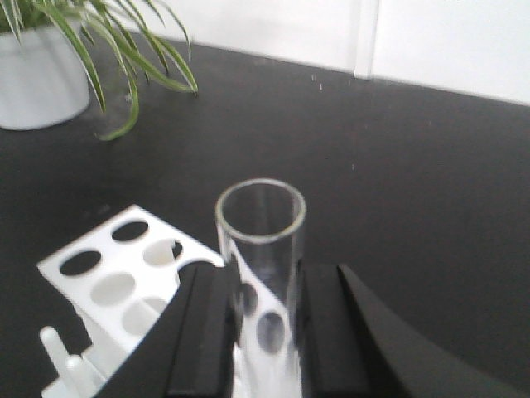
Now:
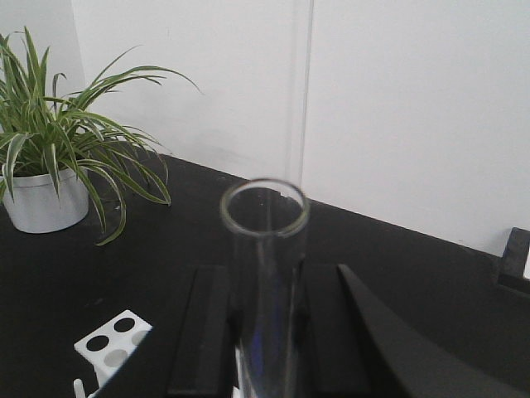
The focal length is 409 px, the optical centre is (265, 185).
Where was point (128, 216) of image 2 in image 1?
[142, 106]
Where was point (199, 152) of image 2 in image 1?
[230, 29]
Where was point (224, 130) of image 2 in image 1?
out of view
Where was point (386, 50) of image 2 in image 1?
out of view
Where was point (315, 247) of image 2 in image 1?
[407, 133]
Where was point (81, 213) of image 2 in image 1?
[79, 103]
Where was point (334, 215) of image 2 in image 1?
[425, 95]
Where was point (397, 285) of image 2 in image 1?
out of view
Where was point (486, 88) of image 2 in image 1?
out of view
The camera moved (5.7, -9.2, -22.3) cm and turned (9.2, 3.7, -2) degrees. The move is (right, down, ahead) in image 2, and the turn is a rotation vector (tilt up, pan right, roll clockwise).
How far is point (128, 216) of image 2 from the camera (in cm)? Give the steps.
Same point in image 1: (142, 106)
Lens distortion: small
Without the rotation = (142, 106) rotated by (-9.2, -3.7, 2) degrees = (117, 167)
Shift in y = 167 − 216 = -49 px
Pixels from centre = 167 − 185 = -18 px
Depth = (focal length × move down − pixels from centre × move ahead) / shift = (409 × (-9.2) − (-18) × (-22.3)) / (-49) = (-3762.8 − 401.4) / (-49) = -4164.2 / (-49) = 85.0 cm
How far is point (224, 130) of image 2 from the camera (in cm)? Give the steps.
Same point in image 1: out of view, so can't triangulate
Depth by eye ≈ 100.9 cm
